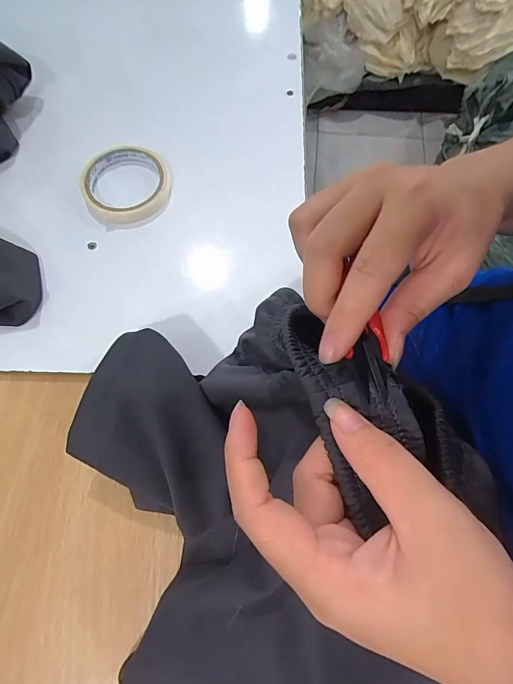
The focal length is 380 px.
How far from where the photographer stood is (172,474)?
257mm

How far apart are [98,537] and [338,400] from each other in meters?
0.236

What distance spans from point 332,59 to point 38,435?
1.576 meters

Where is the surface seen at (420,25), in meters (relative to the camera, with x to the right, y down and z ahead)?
(0.523, -1.011, 1.218)

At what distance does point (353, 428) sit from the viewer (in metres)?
0.160

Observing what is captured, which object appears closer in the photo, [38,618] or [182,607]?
[182,607]

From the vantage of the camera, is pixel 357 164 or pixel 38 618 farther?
pixel 357 164

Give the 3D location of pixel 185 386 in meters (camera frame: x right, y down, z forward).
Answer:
(-0.051, 0.031, 0.272)

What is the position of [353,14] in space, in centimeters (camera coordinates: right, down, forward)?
(33.7, -114.6, 133.1)

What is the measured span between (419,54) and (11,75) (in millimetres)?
1413

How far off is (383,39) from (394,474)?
1608mm

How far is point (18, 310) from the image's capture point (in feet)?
1.111

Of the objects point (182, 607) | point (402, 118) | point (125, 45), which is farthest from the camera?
point (402, 118)

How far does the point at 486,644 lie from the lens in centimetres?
12.5

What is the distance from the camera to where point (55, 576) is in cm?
28.3

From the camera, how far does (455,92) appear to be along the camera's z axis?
1504 millimetres

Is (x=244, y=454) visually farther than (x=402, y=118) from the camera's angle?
No

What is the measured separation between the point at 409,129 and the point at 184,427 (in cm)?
166.7

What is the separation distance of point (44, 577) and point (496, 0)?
63.60 inches

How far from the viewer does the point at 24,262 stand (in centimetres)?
35.8

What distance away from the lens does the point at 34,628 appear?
0.892ft

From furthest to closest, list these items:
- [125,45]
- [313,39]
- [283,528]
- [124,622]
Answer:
[313,39]
[125,45]
[124,622]
[283,528]

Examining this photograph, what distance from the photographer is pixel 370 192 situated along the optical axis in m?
0.176
